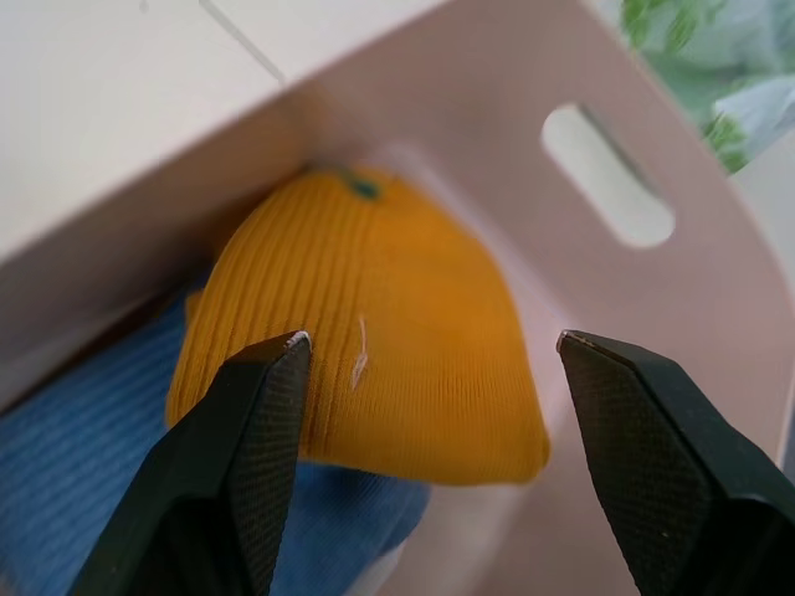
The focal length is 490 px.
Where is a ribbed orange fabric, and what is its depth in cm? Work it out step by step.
Pixel: (332, 261)
Edges: (208, 282), (527, 362)
Size in pixels = sqrt((527 - 208)**2 + (362 - 282)**2) = 329 px
True size ~ 8.5 cm
Depth = focal length * true size / size in pixels = 490 * 8.5 / 329 = 12.7 cm
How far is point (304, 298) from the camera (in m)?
0.113
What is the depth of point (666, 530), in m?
0.066
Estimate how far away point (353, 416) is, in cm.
10.6
